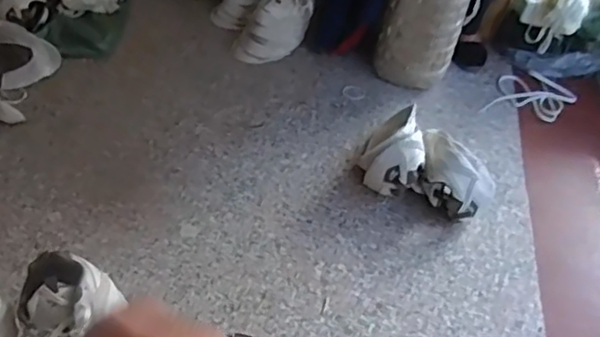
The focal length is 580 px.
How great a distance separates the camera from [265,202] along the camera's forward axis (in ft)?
3.746

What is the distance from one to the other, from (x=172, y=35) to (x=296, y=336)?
91.4 centimetres

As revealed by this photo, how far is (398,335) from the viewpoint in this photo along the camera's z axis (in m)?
0.978

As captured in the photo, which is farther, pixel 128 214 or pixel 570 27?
pixel 570 27

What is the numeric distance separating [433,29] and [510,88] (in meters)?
0.312

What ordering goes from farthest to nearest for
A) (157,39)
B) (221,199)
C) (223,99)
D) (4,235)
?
(157,39) → (223,99) → (221,199) → (4,235)

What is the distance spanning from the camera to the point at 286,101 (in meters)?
1.376

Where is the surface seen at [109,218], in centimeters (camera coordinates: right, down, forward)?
(-36.1, 9.5, 105.0)

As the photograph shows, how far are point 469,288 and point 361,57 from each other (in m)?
0.686

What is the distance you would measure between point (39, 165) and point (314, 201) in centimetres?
56.5

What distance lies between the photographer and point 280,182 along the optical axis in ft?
3.899

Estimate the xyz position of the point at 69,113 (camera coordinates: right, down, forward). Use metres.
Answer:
(-0.524, -0.126, 1.247)

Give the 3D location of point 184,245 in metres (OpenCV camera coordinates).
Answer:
(-0.212, 0.141, 1.028)

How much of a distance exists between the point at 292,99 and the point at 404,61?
297mm

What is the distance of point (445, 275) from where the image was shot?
3.577ft

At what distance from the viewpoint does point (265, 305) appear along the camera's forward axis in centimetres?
97.4

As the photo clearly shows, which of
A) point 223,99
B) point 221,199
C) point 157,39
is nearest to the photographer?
point 221,199

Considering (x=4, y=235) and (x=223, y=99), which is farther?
(x=223, y=99)

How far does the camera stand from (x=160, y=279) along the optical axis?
0.975 m

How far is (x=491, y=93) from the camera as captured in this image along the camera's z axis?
5.071 feet

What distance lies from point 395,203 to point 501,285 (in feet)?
0.787

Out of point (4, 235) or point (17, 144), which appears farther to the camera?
point (17, 144)

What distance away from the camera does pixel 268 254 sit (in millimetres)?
1049
